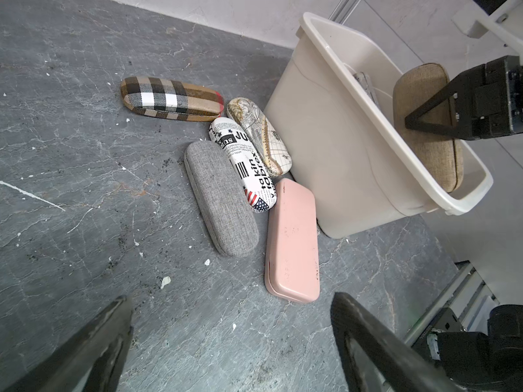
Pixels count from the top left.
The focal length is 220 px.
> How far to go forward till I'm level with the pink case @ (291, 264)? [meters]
Around 0.147 m to go.
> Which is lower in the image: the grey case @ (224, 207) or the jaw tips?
The jaw tips are lower in the image.
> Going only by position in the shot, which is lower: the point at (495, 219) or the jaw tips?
In the shot, the jaw tips appear lower than the point at (495, 219).
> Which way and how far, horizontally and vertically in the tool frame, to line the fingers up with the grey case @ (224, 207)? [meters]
In the tool frame, pointing the fingers straight at the grey case @ (224, 207) calls for a shift of 0.011 m left and 0.056 m down.
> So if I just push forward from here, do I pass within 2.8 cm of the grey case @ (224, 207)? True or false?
False
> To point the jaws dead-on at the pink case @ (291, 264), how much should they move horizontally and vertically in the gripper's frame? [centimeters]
Move the gripper 7.5 cm right and 12.2 cm down.
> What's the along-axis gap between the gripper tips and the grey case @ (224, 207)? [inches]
It's 6.7 in.
